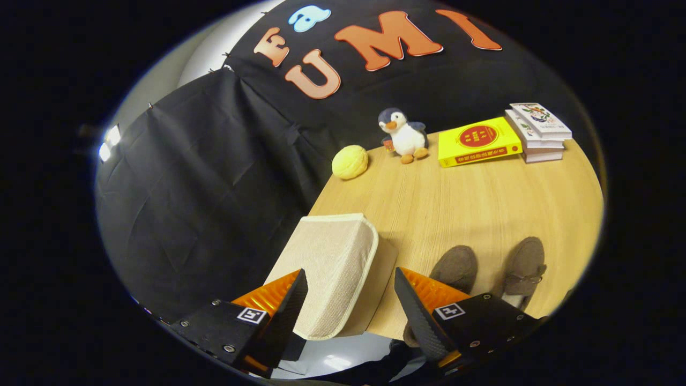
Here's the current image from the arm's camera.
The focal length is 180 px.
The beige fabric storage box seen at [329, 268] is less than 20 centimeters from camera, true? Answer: No
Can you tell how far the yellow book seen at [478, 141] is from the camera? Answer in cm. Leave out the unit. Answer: 38.9
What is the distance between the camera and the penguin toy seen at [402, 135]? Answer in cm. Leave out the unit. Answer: 56.9
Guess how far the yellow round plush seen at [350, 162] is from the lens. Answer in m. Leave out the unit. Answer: 0.692
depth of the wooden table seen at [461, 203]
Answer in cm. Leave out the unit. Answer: 37.9
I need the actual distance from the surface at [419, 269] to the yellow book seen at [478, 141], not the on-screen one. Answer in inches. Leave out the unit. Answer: 17.4
